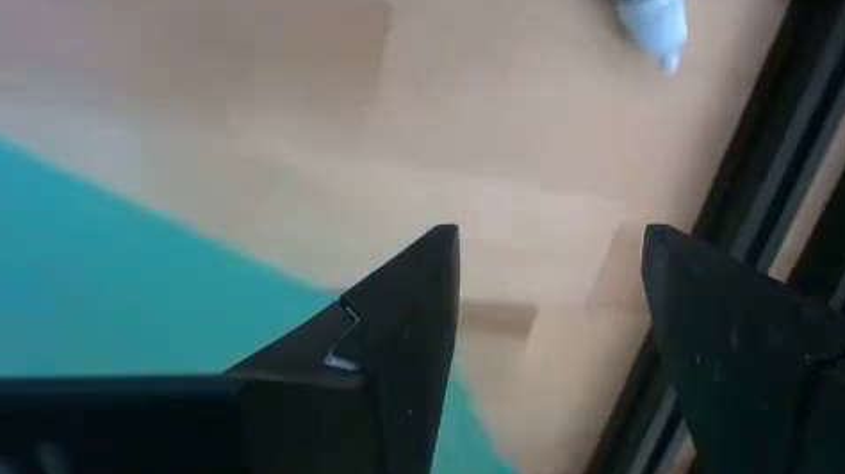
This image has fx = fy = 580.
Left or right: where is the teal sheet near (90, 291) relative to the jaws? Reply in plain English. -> Relative to my fingers, the teal sheet near (90, 291) is on my left.
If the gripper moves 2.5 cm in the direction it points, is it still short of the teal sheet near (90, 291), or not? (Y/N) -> Y
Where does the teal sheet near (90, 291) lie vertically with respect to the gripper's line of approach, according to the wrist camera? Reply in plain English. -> The TCP, moving up or down in the tool frame to center on the teal sheet near (90, 291), needs to go 3.2 cm down.
